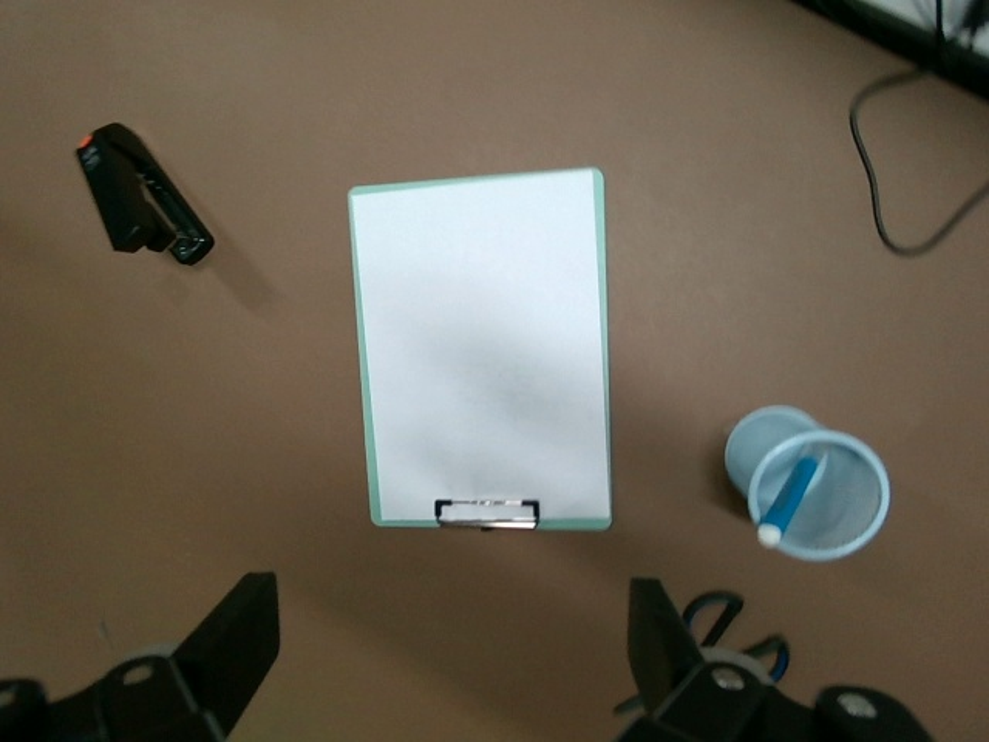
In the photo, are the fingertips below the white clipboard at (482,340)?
Yes.
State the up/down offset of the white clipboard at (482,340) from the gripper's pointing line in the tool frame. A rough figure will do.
0.05 meters up in the tool frame.
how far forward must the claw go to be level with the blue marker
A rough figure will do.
Approx. 0.25 meters.
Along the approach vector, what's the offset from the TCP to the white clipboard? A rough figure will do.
0.37 meters in the pointing direction.
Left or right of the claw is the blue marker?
That's right.
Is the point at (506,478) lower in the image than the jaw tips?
No.
